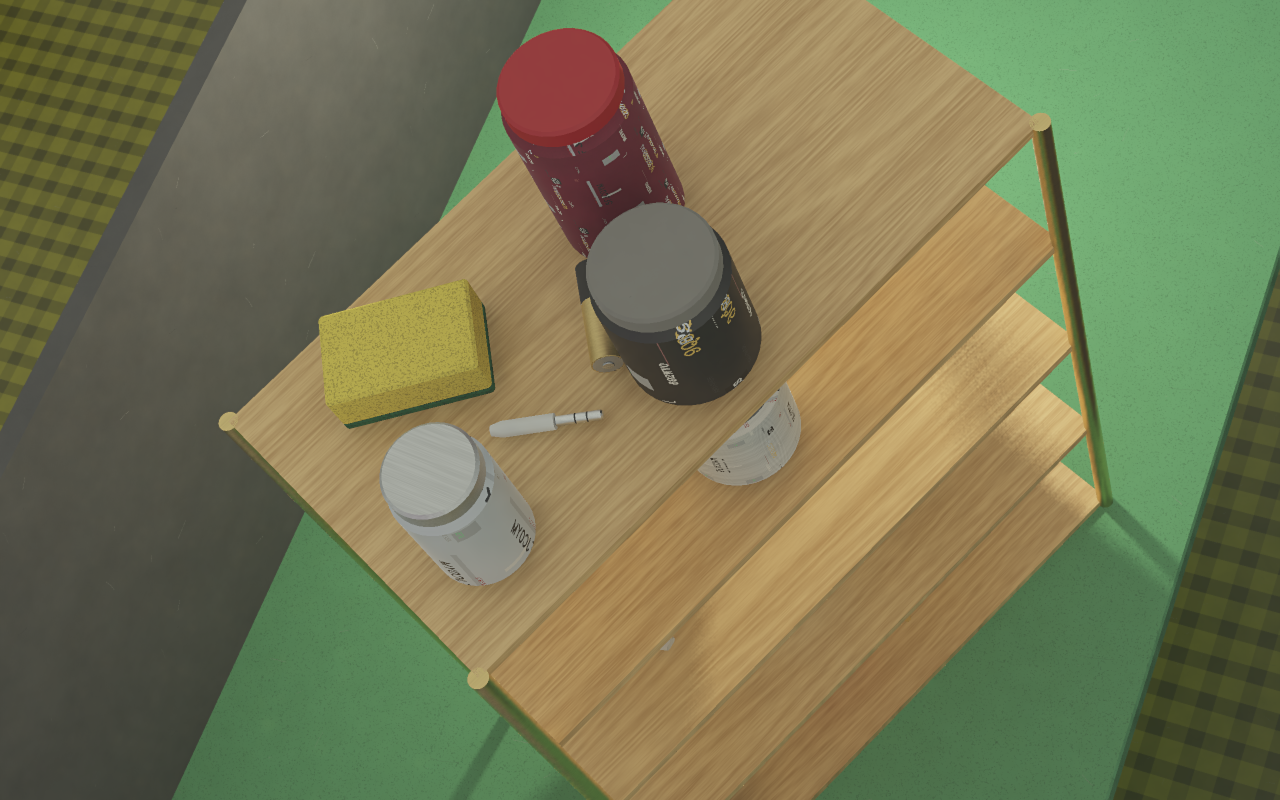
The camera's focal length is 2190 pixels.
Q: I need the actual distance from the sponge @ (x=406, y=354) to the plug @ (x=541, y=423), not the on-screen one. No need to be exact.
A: approximately 0.1 m
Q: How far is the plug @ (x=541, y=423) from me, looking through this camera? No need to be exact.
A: approximately 1.3 m
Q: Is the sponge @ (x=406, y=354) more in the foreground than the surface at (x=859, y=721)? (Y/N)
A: Y
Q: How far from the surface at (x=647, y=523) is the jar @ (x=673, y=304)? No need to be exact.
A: approximately 0.3 m
